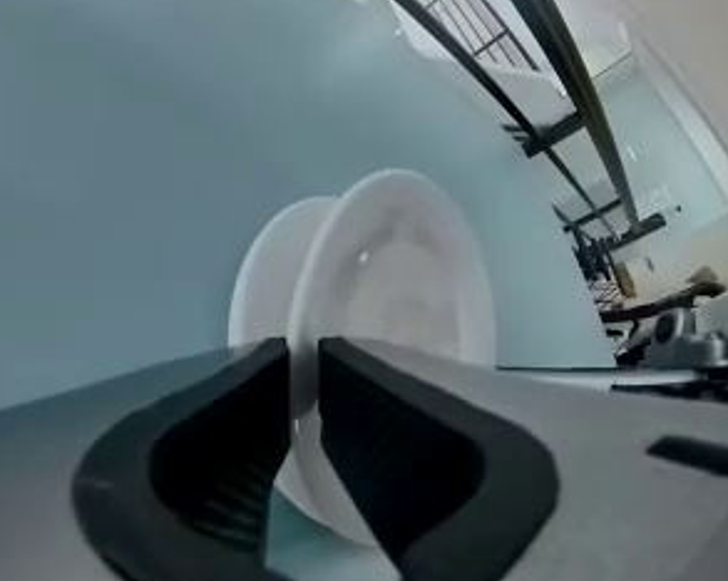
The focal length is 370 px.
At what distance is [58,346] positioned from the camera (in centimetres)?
9.5

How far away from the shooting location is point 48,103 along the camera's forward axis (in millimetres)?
98

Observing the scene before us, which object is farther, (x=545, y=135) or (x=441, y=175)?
(x=545, y=135)

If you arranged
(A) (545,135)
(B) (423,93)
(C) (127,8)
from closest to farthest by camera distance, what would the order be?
(C) (127,8) → (B) (423,93) → (A) (545,135)

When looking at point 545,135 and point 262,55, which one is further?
point 545,135

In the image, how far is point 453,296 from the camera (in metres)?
0.20

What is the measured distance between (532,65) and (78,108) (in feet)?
17.58

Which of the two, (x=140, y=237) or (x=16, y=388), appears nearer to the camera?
(x=16, y=388)

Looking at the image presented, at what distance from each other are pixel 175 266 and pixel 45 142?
6.7 cm

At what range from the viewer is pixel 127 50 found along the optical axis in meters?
0.13

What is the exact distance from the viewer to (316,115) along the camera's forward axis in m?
0.24

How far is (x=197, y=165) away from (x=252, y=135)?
0.149ft

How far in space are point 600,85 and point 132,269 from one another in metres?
6.51

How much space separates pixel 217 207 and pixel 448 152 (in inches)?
13.81

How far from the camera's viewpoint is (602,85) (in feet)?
15.45

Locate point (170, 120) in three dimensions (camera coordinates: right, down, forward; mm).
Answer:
(-87, -73, 143)

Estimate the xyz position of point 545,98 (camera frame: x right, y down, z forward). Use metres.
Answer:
(1.795, -1.684, 3.156)

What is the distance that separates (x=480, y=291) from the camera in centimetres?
20.8

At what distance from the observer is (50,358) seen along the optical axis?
9.3 centimetres

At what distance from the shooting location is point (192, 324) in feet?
0.44

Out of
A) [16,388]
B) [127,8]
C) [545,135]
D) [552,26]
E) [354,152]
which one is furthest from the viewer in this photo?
[545,135]

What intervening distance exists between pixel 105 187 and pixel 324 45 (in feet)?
0.84

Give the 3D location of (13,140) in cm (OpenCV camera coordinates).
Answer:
(-11.8, -4.2, 8.7)
